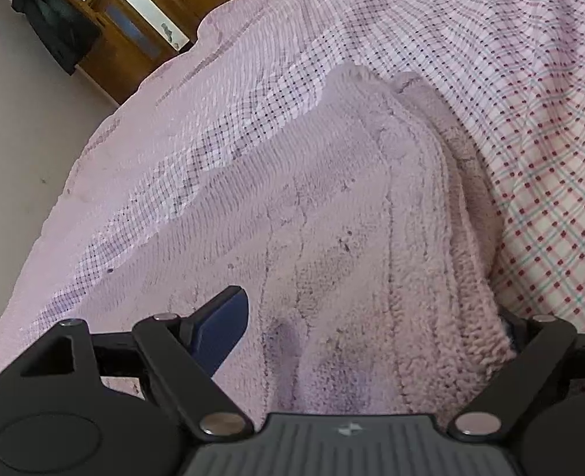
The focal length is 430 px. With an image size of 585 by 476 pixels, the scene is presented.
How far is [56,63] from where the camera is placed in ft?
9.036

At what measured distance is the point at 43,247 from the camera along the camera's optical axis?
2.905 feet

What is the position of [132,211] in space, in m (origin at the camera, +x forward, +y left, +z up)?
(0.455, 0.178, 0.026)

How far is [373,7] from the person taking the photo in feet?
1.124

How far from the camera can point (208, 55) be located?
2.820 ft

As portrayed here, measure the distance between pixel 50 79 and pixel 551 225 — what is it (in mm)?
3354

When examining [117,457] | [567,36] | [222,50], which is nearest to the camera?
[117,457]

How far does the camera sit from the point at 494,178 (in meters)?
0.158

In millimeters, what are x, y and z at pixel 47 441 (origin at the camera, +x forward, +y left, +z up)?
(52, 37, -31)

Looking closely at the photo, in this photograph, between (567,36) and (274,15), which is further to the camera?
(274,15)

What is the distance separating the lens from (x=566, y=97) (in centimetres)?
15.3

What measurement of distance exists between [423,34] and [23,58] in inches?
126.68

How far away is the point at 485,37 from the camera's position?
8.18 inches

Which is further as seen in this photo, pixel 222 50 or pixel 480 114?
pixel 222 50

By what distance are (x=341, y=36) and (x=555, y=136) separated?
0.795ft

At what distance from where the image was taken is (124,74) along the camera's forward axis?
2.892 m

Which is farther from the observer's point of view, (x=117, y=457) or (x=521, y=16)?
(x=521, y=16)

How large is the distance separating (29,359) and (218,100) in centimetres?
49.7

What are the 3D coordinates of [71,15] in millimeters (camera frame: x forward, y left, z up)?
(2308, 1527, 1395)

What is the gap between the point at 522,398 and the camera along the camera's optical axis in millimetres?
61

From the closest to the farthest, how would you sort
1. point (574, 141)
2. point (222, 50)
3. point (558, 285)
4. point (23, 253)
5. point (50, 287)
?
point (558, 285) < point (574, 141) < point (50, 287) < point (222, 50) < point (23, 253)

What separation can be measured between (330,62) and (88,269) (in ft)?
1.167

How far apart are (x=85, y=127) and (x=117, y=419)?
3.240m
